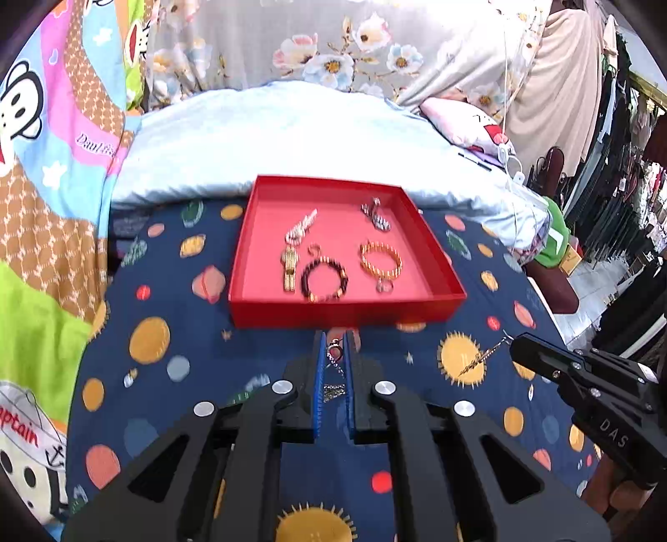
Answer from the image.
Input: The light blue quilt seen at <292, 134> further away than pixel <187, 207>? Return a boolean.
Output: true
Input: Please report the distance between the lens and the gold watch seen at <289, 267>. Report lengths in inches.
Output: 11.7
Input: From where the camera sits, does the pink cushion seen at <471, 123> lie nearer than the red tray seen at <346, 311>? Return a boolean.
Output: false
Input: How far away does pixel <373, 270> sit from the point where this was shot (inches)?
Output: 12.5
